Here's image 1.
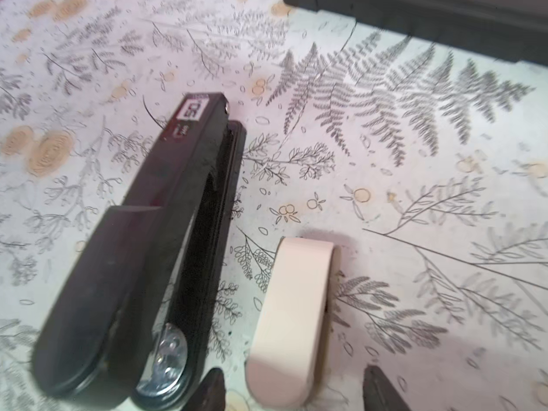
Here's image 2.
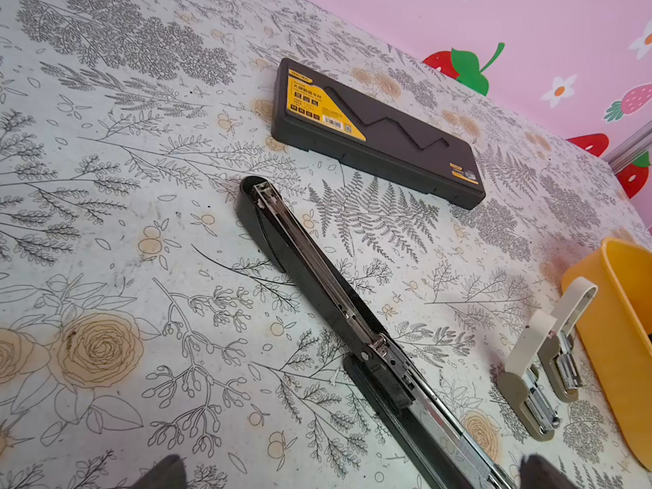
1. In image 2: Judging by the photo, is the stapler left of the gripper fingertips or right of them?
Right.
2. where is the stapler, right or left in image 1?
Left.
